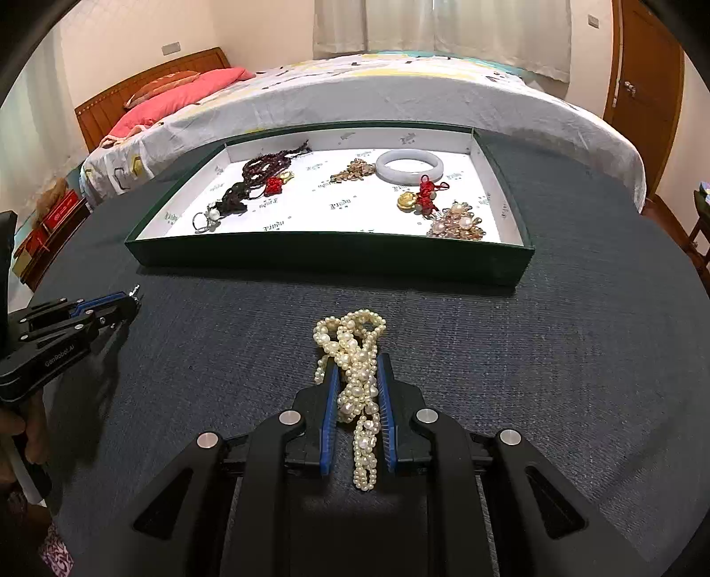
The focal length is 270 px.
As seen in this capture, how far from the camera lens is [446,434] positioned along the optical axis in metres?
0.067

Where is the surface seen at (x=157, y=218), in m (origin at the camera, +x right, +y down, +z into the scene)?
(-0.211, -0.083, 0.219)

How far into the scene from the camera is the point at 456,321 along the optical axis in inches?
5.73

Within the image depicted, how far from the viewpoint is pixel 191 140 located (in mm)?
522

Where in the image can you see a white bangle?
(409, 167)

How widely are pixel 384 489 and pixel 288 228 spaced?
0.618 feet

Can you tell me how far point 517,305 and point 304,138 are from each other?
0.296 m

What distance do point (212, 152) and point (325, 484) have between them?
37.4cm

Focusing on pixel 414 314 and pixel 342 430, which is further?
pixel 414 314

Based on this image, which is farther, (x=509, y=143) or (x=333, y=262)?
(x=509, y=143)

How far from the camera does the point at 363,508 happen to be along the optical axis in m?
0.092

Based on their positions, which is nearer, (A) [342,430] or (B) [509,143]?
(A) [342,430]

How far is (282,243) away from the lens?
0.154m

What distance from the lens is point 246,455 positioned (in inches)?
2.48

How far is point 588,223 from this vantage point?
195mm

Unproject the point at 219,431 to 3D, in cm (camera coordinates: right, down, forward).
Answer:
(-7.3, 7.0, 11.7)

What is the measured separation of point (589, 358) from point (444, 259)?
0.112m

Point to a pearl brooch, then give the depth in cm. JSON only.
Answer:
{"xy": [457, 224], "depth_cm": 16.8}

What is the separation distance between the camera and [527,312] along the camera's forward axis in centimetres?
14.3
